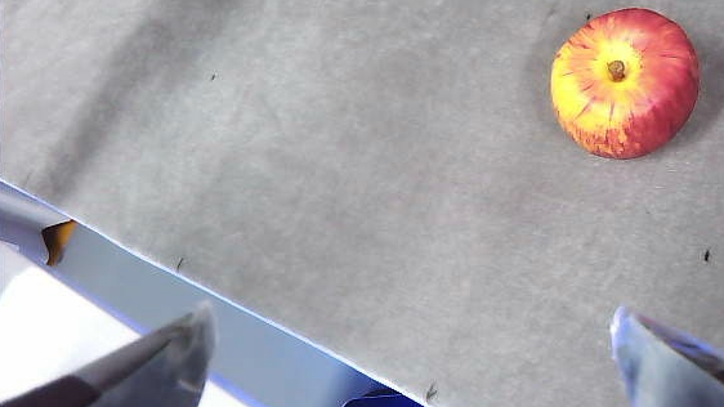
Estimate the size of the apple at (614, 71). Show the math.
Actual size ≈ 7.1 cm
Edge pixels: (575, 32), (676, 133)
Size in the image = √((676 − 575)² + (133 − 32)²) = 143 px
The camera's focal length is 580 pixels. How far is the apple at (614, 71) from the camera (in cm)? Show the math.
Depth = focal length × actual size / size in the image = 580 × 7.1 / 143 = 28.8 cm
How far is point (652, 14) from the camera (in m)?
0.280
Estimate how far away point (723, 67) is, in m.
0.323
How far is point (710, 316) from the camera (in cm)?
28.6
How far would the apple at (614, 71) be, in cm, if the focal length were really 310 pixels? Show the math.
Depth = focal length × actual size / size in the image = 310 × 7.1 / 143 = 15.4 cm
